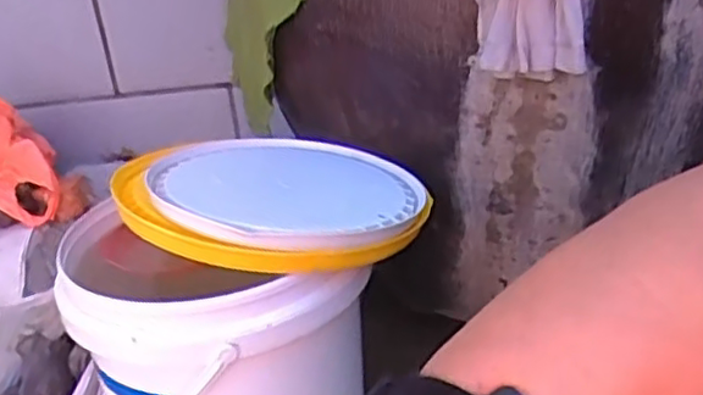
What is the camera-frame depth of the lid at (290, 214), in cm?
73.5
